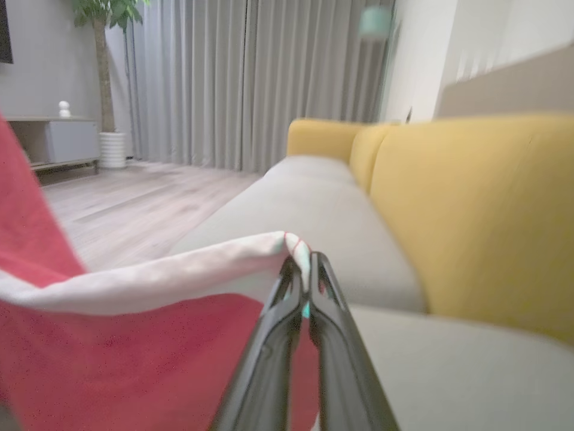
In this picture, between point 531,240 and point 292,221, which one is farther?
point 292,221

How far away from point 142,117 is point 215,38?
51.88 inches

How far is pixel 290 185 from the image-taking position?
4.040ft

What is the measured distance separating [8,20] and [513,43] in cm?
338.4

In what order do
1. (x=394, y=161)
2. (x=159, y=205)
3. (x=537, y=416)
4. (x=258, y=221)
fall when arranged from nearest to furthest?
(x=537, y=416), (x=258, y=221), (x=394, y=161), (x=159, y=205)

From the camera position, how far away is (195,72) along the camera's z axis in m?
3.657

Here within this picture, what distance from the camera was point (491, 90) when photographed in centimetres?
110.0

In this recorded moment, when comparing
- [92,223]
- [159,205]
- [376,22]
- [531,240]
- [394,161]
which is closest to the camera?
[531,240]

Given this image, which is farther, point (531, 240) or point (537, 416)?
point (531, 240)

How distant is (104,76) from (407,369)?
146.19 inches

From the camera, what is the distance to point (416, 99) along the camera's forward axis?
202.7cm

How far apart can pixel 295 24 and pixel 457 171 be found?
11.386 feet

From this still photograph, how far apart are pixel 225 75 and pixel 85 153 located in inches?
69.61

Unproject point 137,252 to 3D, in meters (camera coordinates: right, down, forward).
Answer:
(-0.696, 0.174, 1.400)

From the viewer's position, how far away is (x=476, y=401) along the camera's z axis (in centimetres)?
26.0

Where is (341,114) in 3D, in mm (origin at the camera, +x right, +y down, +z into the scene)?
(650, -1207, 3597)

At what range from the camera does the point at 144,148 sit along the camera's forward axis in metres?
3.953

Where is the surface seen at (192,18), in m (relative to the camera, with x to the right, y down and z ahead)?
(-1.056, -2.214, 3.506)

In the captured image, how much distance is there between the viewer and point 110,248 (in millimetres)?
1432

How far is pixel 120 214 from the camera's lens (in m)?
1.903

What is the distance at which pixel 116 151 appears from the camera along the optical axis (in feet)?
10.539

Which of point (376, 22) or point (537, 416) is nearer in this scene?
point (537, 416)

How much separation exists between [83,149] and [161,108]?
134.0 centimetres
